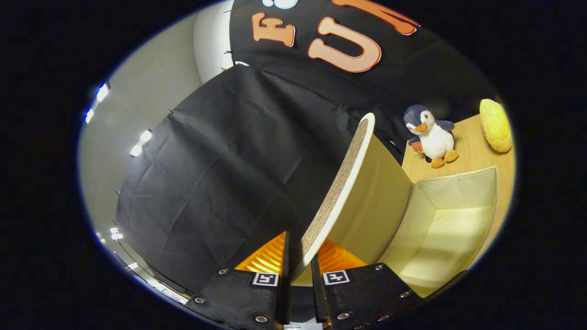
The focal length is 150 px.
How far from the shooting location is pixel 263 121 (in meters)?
0.791

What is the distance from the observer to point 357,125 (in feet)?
2.562

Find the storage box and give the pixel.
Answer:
(451,215)

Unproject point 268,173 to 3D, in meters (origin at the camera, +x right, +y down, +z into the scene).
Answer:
(-0.150, 0.017, 0.742)

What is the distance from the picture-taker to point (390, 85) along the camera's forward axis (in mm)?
469

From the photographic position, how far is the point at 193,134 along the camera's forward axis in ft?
2.400

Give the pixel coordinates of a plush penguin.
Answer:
[431, 135]

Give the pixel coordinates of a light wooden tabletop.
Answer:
[472,151]

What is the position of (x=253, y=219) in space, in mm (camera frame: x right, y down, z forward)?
(-220, 277, 686)

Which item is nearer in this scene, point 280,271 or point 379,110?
point 280,271

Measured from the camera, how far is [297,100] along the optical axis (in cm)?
79.1

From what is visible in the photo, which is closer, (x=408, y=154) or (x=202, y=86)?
(x=408, y=154)

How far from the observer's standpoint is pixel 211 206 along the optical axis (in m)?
0.668

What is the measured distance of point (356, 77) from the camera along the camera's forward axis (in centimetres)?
54.9

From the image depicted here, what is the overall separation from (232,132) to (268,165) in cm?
30.6

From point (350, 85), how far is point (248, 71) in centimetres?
70.2

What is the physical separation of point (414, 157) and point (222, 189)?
0.911 metres

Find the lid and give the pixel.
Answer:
(353, 192)

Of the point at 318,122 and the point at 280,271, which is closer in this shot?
the point at 280,271

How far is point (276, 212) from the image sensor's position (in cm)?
70.9

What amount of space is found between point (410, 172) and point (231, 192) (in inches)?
32.27
